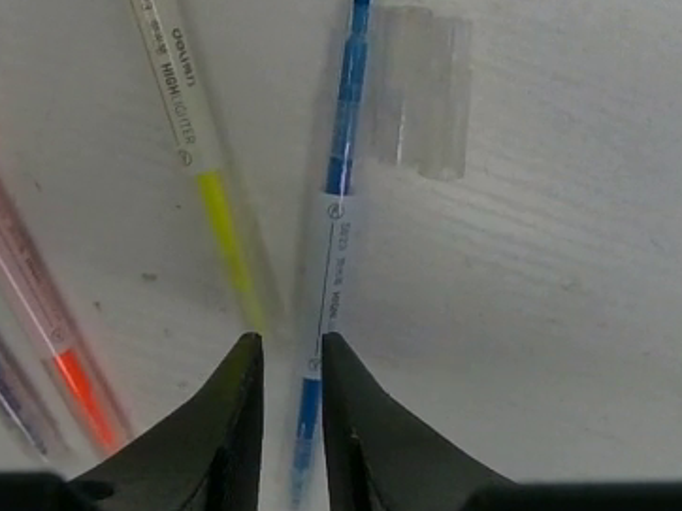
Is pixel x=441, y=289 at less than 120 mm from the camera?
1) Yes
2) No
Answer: 2) No
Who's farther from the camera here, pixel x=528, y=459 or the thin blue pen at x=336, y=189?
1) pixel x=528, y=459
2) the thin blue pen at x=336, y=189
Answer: 1) pixel x=528, y=459
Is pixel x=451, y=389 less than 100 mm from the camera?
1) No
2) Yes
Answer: 1) No
